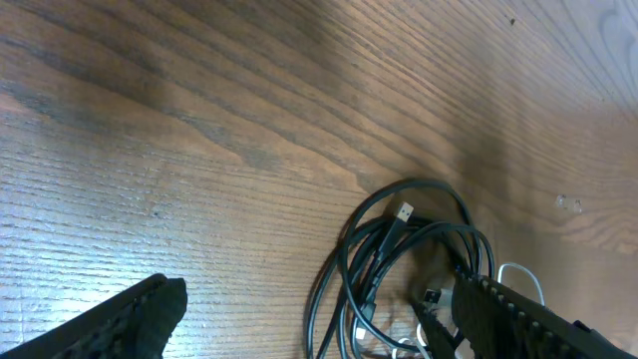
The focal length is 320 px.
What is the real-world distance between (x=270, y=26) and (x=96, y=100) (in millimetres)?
92

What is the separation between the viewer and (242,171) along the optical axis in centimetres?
17.8

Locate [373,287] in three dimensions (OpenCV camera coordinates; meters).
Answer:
(0.037, 0.077, 0.232)

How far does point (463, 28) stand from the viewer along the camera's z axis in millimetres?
252

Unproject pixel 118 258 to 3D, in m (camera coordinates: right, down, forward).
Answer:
(-0.097, 0.038, 0.153)

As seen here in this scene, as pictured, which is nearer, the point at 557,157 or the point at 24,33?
the point at 24,33

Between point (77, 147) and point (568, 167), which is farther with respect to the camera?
point (568, 167)

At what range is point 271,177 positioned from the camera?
18.8cm

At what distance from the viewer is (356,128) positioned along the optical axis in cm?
21.4

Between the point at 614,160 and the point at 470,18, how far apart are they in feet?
1.293

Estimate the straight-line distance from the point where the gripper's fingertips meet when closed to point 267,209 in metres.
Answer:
0.101

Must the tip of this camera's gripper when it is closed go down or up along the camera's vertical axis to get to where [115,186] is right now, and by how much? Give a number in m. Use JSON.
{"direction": "up", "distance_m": 0.030}

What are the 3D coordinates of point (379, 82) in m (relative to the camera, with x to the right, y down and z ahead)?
(0.039, -0.066, 0.218)

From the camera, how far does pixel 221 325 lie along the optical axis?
187 millimetres

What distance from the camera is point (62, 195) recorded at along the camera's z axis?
138mm

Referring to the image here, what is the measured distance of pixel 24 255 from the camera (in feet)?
0.441

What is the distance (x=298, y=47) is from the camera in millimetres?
184

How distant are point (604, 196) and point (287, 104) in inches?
20.83

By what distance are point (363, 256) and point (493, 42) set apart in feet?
0.703

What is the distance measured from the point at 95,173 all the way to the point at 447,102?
0.782 feet

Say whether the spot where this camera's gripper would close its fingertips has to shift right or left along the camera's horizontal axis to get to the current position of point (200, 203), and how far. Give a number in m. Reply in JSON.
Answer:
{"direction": "left", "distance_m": 0.062}

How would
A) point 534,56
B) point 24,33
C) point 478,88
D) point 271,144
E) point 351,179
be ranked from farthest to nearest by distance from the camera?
point 534,56 > point 478,88 > point 351,179 > point 271,144 > point 24,33

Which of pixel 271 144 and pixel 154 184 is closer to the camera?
pixel 154 184

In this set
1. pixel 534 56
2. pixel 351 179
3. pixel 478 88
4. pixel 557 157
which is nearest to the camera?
pixel 351 179

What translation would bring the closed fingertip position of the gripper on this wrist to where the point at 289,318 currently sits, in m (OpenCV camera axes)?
(-0.020, 0.057, 0.116)

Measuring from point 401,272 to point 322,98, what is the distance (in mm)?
154

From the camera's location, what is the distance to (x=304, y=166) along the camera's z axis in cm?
19.8
